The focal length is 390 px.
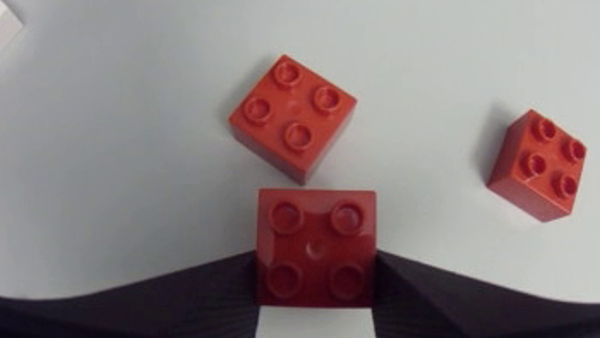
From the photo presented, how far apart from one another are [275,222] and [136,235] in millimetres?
63

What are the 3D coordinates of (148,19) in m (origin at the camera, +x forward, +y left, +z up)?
(0.160, 0.070, 0.067)

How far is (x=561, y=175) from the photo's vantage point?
121 mm

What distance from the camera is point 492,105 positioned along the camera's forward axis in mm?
151

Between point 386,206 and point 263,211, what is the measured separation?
2.10 inches

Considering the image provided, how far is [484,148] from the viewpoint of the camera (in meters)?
0.15

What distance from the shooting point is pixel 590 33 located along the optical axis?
0.17 metres

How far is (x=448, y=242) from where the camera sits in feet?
0.44

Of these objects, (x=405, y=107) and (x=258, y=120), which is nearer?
(x=258, y=120)

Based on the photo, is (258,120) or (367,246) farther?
(258,120)

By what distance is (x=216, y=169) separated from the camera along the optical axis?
0.14m

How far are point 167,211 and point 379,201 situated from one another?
0.254 feet

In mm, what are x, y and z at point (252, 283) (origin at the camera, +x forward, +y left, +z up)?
(98, 12, -30)

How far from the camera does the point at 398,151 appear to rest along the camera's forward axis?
0.14m

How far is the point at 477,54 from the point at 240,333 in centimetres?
14.9

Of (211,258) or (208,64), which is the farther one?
(208,64)

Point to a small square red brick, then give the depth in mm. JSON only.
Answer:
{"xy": [316, 246], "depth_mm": 103}

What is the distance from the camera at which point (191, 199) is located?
5.43 inches
